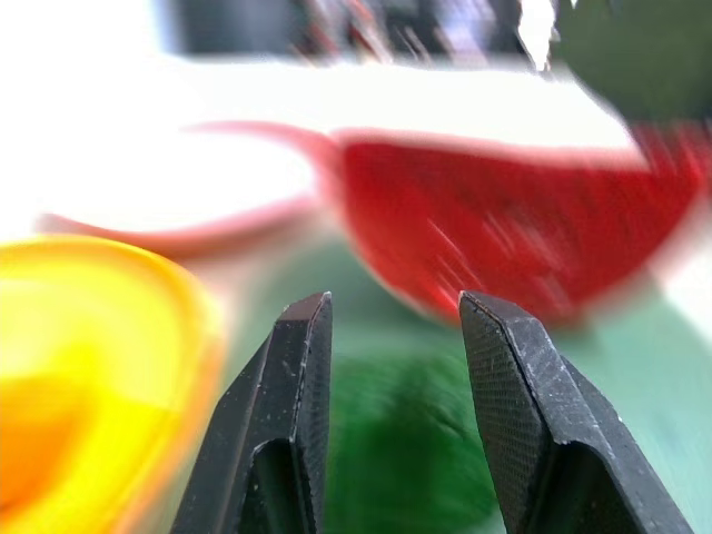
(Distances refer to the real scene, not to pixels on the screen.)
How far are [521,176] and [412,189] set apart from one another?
0.143 ft

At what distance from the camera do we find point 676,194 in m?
0.166

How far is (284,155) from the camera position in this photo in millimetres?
355

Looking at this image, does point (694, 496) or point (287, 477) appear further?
point (694, 496)

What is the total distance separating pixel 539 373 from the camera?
0.212ft

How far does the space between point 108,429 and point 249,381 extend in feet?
0.366

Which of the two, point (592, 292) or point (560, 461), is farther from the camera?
point (592, 292)

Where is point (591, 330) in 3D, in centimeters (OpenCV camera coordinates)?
(11.0, 2.9, 20.4)

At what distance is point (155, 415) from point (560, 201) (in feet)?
0.566

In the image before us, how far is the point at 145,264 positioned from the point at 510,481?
0.645 ft

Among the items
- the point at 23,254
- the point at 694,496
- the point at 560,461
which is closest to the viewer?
the point at 560,461

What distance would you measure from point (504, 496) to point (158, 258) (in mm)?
195

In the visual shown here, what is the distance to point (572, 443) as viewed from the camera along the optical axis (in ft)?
0.185

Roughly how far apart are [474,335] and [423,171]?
0.345 ft

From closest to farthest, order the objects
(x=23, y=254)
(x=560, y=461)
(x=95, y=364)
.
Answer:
(x=560, y=461)
(x=95, y=364)
(x=23, y=254)

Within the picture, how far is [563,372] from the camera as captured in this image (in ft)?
0.215

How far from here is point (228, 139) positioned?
37.5cm

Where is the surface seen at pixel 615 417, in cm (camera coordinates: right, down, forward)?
(3.6, 2.1, 6.1)

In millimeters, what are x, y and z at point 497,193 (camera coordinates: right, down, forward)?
(57, -31, 177)

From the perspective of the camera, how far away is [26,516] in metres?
0.123

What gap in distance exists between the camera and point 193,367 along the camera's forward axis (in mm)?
168

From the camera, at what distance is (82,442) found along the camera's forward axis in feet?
0.471

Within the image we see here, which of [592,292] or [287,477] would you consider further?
[592,292]
